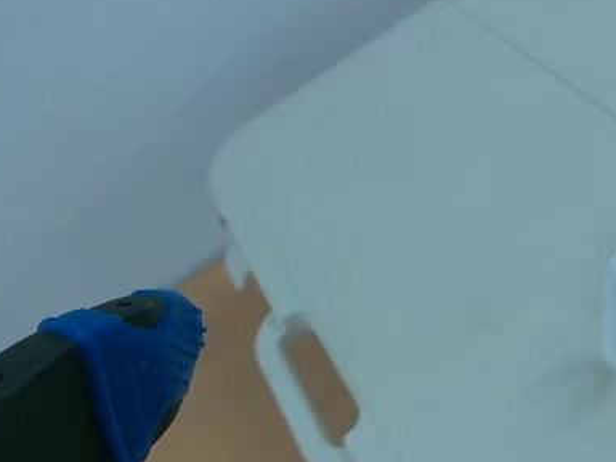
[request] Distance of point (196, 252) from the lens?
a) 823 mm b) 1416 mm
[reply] a
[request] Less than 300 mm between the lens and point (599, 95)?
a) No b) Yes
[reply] a
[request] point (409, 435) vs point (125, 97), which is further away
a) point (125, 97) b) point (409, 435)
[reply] a
